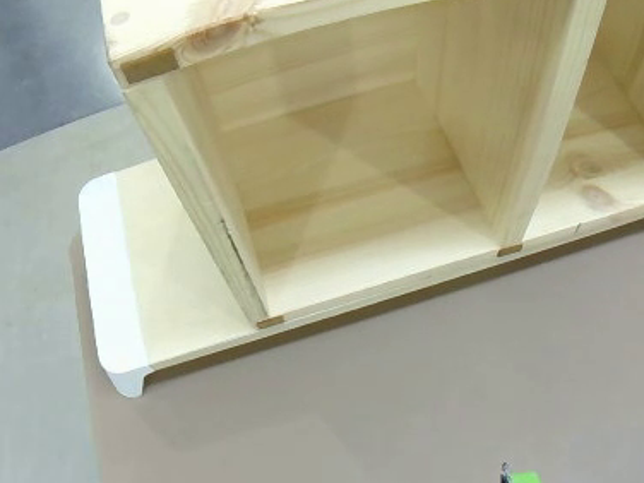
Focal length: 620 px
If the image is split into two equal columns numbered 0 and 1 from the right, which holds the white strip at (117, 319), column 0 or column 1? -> column 1
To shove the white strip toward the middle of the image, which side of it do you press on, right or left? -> left
